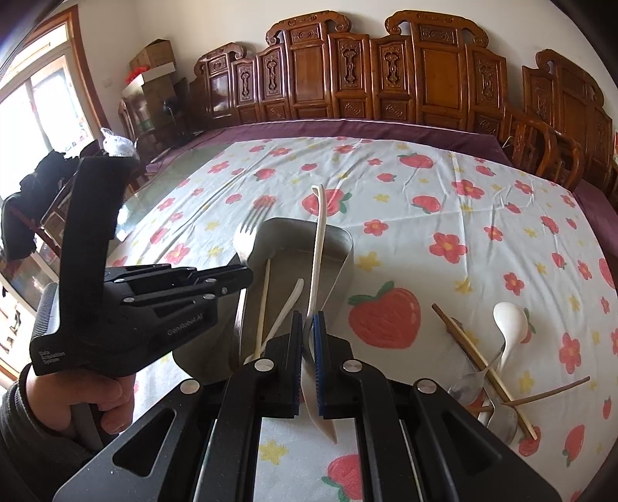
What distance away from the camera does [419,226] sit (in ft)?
1.041

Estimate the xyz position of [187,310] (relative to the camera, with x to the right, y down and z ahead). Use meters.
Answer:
(-0.066, 0.027, 0.116)

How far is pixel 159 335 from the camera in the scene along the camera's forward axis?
9.5 centimetres

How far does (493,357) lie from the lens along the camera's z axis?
177 millimetres

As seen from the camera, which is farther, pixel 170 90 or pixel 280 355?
pixel 170 90

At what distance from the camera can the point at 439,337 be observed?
21.0 cm

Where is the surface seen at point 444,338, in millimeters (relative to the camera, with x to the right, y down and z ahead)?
(141, 80, 207)

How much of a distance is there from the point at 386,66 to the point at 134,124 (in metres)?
1.760

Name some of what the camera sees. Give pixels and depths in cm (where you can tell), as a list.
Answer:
- pale chopstick [263,305]: 26.8 cm
- desk [425,239]: 29.9 cm
- long white spoon [320,239]
- white spoon handle [288,309]
- white soup spoon [510,321]
- tray [344,247]

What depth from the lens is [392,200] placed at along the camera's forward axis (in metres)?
0.365

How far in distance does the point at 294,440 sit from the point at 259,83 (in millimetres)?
1629

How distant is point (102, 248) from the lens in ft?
0.251

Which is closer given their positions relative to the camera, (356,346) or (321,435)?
(321,435)

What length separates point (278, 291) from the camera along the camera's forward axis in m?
0.284

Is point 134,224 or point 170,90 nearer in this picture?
point 134,224

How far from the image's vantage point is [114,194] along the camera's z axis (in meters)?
0.076

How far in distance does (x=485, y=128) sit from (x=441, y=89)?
0.917 ft

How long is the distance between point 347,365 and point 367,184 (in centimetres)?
38.8
